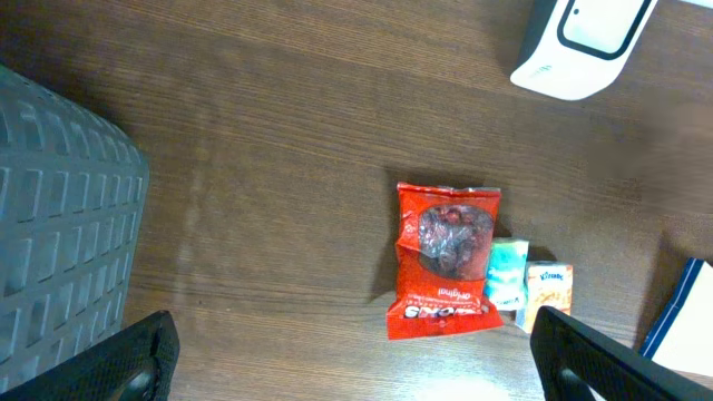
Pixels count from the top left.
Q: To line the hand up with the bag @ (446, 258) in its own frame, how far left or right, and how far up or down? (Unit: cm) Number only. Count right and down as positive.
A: (8.9, 14.3)
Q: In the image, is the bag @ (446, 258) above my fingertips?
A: yes
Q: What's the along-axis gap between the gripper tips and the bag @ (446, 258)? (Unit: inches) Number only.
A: 9.3
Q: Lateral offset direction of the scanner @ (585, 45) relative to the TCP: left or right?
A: right
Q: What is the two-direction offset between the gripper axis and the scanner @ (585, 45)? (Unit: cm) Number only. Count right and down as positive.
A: (21.3, -5.6)
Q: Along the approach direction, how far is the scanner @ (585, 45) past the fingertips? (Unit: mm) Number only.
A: 297
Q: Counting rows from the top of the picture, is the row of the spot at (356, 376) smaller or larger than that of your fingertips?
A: larger
